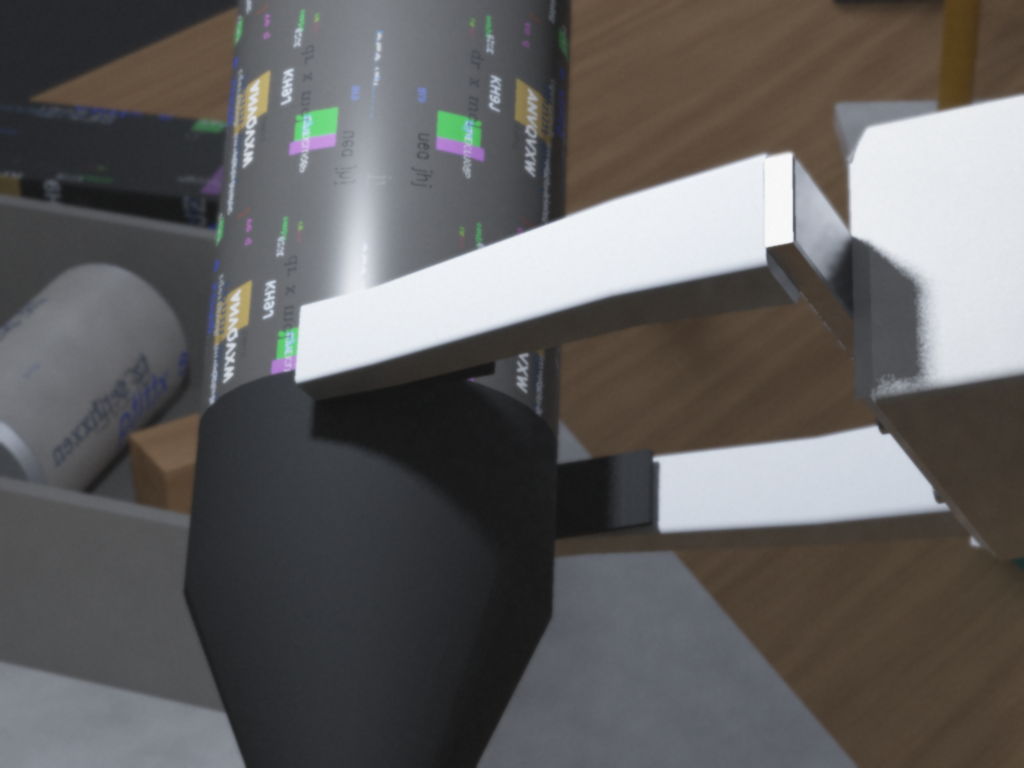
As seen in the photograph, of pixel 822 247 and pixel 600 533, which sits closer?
pixel 822 247

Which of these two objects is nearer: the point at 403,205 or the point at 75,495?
the point at 403,205

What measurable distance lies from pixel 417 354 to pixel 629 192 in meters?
0.79

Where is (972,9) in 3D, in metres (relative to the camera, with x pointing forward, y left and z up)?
(1.281, -0.216, 0.175)

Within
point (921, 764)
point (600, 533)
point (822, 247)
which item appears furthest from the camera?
point (921, 764)

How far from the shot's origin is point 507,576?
1.772ft

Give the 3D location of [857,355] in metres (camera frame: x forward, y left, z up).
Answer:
(0.494, -0.062, 0.005)

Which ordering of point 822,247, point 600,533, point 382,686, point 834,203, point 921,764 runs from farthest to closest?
1. point 834,203
2. point 921,764
3. point 600,533
4. point 382,686
5. point 822,247

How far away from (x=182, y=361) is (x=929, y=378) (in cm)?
64.7

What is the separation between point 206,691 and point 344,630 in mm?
431

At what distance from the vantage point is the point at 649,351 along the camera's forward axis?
1.17 metres

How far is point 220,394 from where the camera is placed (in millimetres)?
560

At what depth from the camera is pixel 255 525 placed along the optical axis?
1.758ft

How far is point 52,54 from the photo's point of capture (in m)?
3.16

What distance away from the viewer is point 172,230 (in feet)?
3.62

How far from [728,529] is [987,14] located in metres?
0.95

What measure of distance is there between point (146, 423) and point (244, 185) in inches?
21.41

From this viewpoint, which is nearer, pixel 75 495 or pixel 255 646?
pixel 255 646

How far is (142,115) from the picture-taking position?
121.4 cm

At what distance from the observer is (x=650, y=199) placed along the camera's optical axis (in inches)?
19.52

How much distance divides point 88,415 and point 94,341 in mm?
34

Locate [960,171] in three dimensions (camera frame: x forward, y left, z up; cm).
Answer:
(49.6, -8.1, 3.9)

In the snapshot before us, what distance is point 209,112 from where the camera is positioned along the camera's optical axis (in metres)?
1.38
